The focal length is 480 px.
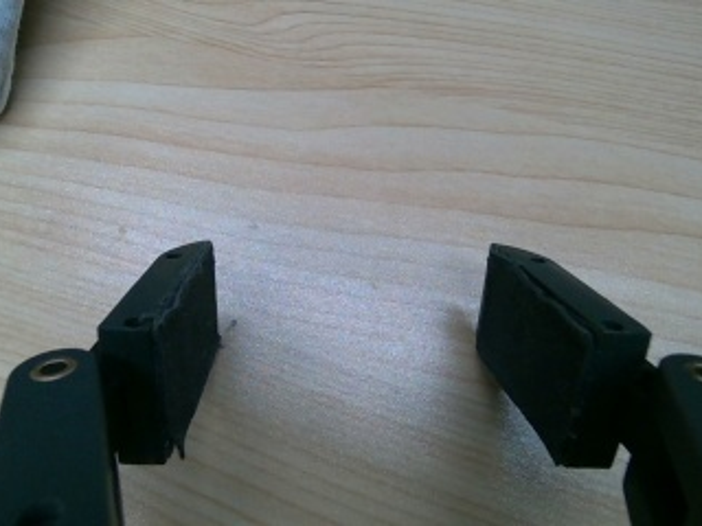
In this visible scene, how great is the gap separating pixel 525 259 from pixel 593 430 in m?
0.03

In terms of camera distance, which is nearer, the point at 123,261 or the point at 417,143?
the point at 123,261

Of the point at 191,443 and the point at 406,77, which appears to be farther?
the point at 406,77

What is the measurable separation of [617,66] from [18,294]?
18.6 centimetres

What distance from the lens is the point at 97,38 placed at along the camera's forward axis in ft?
0.50

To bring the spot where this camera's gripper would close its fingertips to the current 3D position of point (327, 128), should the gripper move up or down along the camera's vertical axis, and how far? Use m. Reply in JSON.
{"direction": "up", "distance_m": 0.045}

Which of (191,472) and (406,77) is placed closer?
(191,472)

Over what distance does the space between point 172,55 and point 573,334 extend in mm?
142

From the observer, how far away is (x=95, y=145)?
0.13m

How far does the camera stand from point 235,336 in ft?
0.34

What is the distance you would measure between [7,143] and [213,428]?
10.2cm

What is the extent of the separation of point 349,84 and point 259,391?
0.10 m

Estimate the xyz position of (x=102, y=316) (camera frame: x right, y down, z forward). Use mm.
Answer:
(-57, 12, 105)

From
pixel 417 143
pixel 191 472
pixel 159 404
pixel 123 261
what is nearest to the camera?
pixel 159 404

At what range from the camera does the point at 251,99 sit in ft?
0.46

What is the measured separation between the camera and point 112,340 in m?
0.06

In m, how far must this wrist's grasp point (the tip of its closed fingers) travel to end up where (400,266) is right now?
0.01

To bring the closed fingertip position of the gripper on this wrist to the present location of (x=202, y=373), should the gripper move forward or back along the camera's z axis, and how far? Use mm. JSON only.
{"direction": "back", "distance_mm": 28}

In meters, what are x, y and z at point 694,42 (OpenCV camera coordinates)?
(0.114, -0.073, 0.168)

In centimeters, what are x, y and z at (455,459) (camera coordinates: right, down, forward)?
(2.0, 3.9, 9.7)

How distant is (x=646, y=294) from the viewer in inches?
4.67

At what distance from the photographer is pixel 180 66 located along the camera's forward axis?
147mm

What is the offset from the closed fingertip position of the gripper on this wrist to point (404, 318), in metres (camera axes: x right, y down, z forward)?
(0.013, 0.006, -0.002)

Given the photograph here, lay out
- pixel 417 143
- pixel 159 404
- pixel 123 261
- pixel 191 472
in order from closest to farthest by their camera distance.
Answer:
1. pixel 159 404
2. pixel 191 472
3. pixel 123 261
4. pixel 417 143

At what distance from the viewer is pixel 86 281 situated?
109mm

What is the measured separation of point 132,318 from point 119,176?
0.247ft

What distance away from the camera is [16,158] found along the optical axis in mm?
125
